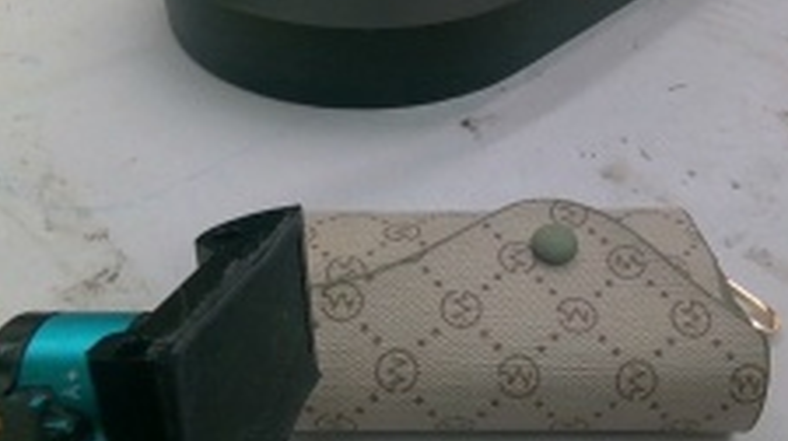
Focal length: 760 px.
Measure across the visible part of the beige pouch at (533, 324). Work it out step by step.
Physical span ≈ 5.2 cm
Edge pixels: (533, 427), (535, 199)
Span in pixels = √((535 − 533)² + (427 − 199)²) = 228 px
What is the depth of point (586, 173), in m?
0.24
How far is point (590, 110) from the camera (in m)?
0.27
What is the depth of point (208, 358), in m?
0.07
